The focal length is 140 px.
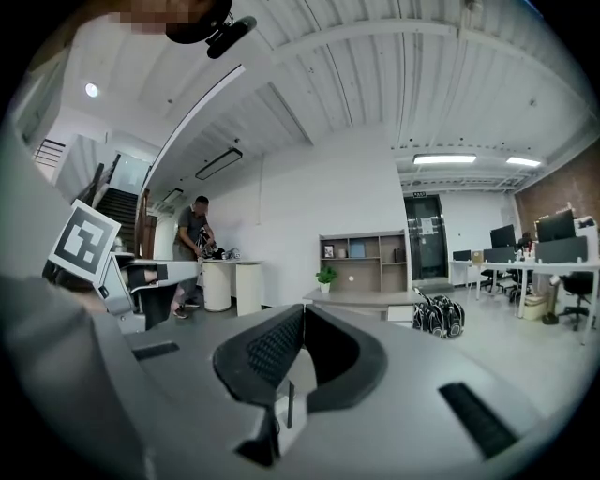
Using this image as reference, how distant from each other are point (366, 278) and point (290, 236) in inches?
41.85

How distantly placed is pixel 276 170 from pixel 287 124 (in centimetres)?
72.3

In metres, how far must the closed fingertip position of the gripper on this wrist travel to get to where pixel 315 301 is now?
1.18

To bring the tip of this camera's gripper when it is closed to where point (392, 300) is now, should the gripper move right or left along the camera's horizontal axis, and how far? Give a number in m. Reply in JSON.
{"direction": "right", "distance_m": 0.721}

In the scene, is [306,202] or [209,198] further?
[209,198]

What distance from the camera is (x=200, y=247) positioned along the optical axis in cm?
172.4

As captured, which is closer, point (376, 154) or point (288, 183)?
point (376, 154)

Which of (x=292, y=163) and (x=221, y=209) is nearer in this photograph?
(x=292, y=163)

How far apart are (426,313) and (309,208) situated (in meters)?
1.96

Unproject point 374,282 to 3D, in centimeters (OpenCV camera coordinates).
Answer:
(75.5, 48.2, 136.9)

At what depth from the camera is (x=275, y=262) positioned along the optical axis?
190.6 cm

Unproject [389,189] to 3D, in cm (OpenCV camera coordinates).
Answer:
(97.0, -53.6, 140.4)

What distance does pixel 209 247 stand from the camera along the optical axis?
5.862 feet

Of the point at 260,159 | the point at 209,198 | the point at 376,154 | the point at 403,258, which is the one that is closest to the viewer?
the point at 403,258

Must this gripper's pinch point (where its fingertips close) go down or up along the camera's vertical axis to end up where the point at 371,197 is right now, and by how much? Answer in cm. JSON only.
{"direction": "up", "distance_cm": 50.8}

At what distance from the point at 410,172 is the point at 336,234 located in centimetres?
247.9

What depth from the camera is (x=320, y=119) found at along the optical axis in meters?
1.62

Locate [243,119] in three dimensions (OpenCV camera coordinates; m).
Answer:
(-0.838, -1.646, 1.544)

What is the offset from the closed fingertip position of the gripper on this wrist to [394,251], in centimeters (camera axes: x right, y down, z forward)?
(95.1, 9.7, 121.2)

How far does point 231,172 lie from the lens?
270.3cm

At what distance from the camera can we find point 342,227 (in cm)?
158.7

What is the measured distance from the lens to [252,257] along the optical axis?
209.6 cm

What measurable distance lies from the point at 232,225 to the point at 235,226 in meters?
0.11

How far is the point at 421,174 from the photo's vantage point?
2411mm

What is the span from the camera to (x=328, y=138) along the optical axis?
181.3cm

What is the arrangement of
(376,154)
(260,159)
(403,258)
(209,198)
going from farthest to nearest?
(209,198)
(260,159)
(376,154)
(403,258)

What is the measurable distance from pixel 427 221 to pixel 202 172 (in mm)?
5471
